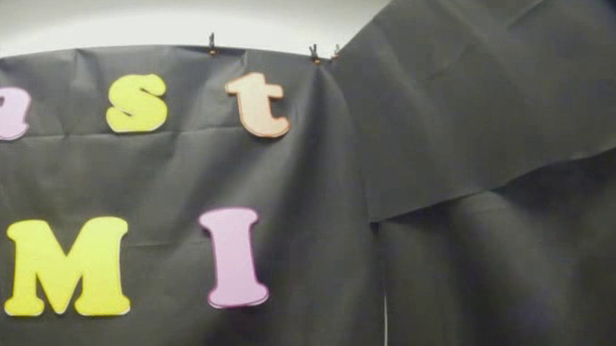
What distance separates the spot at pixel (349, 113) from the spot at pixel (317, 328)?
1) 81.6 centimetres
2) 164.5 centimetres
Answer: 1) 81.6 centimetres
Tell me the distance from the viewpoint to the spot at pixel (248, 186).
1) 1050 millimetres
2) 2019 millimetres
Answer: 1) 1050 millimetres
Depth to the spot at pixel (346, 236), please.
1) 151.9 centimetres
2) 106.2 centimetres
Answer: 2) 106.2 centimetres
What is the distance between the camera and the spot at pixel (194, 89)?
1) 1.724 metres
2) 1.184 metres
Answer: 2) 1.184 metres
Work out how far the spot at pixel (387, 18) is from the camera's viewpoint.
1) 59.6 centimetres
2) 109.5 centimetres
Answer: 2) 109.5 centimetres
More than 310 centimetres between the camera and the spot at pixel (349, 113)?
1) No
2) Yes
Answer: 1) No
